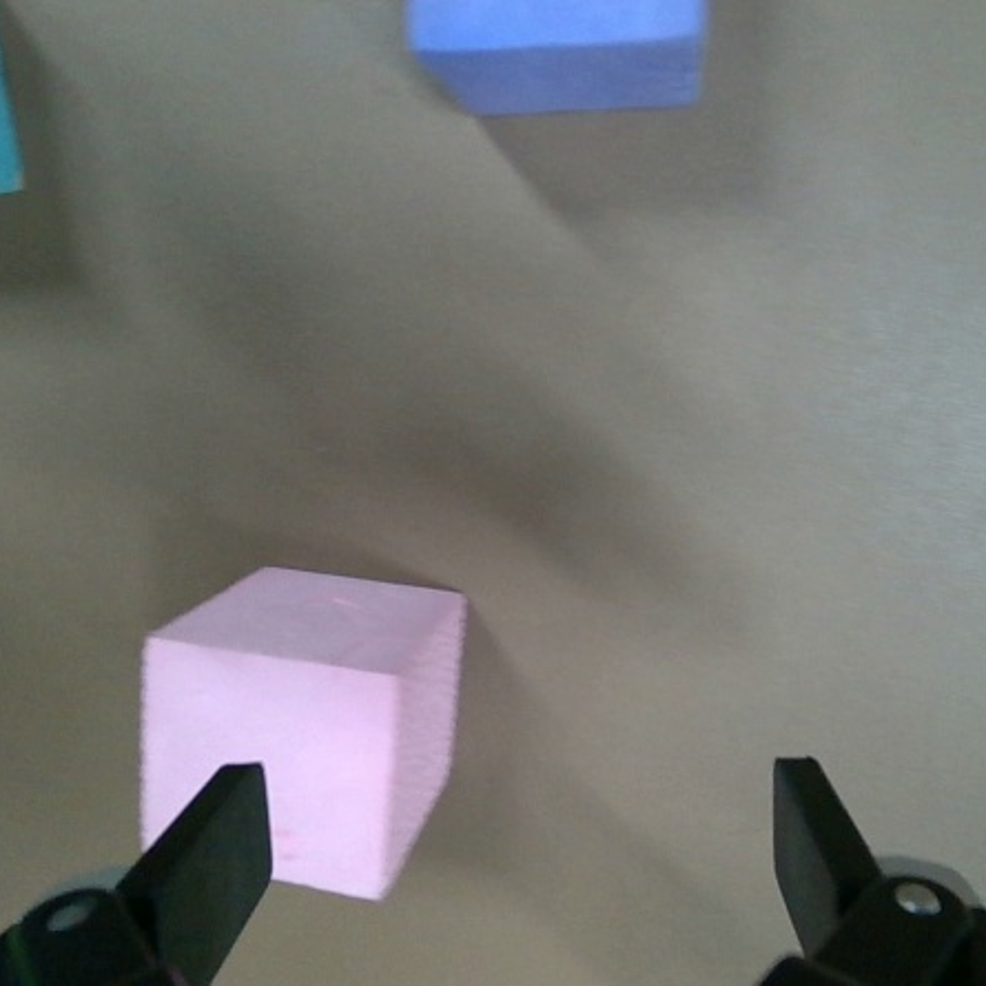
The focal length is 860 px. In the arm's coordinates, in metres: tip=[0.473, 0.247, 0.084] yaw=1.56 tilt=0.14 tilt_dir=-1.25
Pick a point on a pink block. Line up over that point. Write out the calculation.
Pink block: pixel (302, 725)
Going straight down, the gripper lands at: (578, 612)
Error right in the picture ~ -0.059 m
Error up in the picture ~ -0.009 m
Picture right, in the arm's axes = (cos(yaw), sin(yaw)) = (cos(1.56), sin(1.56)) = (0.011, 1.000)
Picture up, in the arm's axes = (-sin(yaw), cos(yaw)) = (-1.000, 0.011)
Move = error right * picture right + error up * picture up = -0.059 * (0.011, 1.000) + (-0.009) * (-1.000, 0.011) = (0.008, -0.059) m
Target = tip + move = (0.473, 0.247) + (0.008, -0.059) = (0.481, 0.188) m
Length of the move = sqrt(0.008**2 + (-0.059)**2) = 0.060 m
Already lined up (within 0.02 m)? 0.060 >= 0.02, so no
